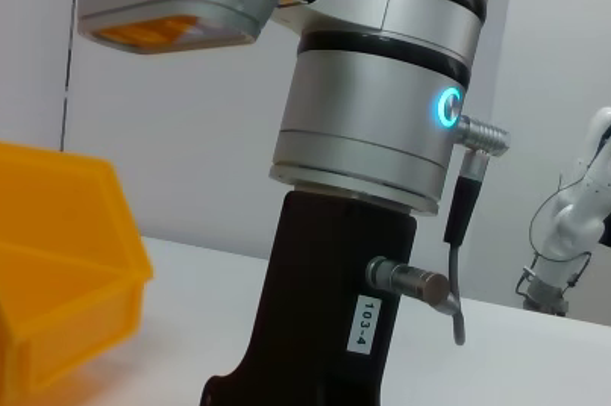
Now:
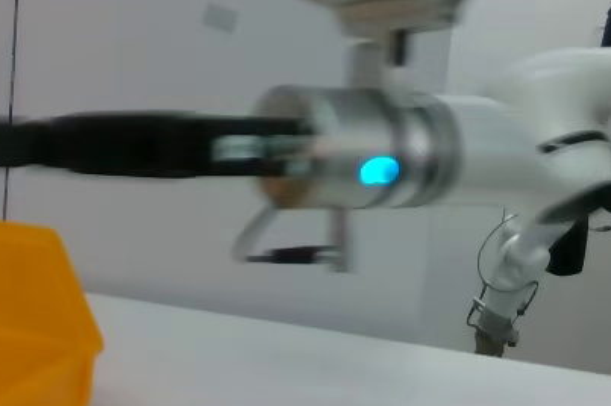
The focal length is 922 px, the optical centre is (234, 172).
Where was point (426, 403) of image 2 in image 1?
[466, 349]
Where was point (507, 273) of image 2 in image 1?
[559, 243]
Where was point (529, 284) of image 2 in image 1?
[582, 254]
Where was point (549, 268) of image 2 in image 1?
[603, 240]
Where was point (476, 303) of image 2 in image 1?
[527, 272]
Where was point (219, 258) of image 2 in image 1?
[267, 206]
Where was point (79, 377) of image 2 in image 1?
[129, 302]
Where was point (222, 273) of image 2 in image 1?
[269, 221]
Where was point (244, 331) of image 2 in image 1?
hidden
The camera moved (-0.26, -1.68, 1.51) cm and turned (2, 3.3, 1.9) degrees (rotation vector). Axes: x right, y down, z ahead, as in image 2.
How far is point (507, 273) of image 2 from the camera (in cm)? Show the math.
Match in image 1: (559, 243)
Lens distortion: small
With the camera's turn undone = (559, 243) rotated by (-2, -3.3, -1.9) degrees = (504, 264)
Shift in y = 264 - 273 = -9 px, too small to triangulate
Estimated depth ≈ 195.8 cm
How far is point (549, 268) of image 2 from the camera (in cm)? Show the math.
Match in image 1: (603, 240)
Lens distortion: small
With the camera's turn undone = (603, 240) rotated by (-2, -3.3, -1.9) degrees = (546, 259)
Shift in y = 259 - 268 = -9 px, too small to triangulate
Estimated depth ≈ 203.1 cm
